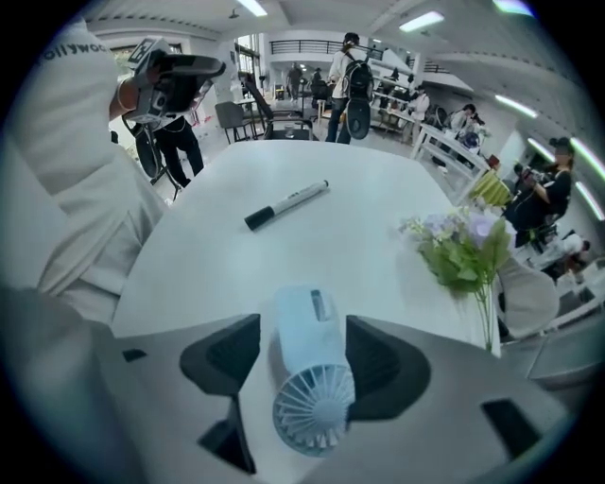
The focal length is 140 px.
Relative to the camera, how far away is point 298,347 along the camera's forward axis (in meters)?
0.090

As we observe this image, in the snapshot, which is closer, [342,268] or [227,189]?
[342,268]

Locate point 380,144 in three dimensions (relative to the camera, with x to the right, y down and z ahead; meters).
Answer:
(1.623, -2.166, 2.470)

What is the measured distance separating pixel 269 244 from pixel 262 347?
0.379ft

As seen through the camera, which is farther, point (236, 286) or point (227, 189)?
point (227, 189)

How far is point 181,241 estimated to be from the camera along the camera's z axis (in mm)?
175

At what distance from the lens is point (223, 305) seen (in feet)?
0.440

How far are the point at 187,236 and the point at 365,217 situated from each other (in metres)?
0.272

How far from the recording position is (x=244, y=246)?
0.573 ft

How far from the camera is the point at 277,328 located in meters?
0.125

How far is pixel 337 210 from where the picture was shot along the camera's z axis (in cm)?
21.2

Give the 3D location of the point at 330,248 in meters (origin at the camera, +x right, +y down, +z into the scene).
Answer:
(0.032, 0.004, 0.175)

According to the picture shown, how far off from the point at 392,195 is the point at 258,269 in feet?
0.880

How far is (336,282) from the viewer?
0.499 ft

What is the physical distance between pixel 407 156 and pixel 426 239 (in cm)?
342.4

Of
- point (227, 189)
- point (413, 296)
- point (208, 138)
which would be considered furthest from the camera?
point (208, 138)

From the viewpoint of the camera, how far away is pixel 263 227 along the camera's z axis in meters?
0.191
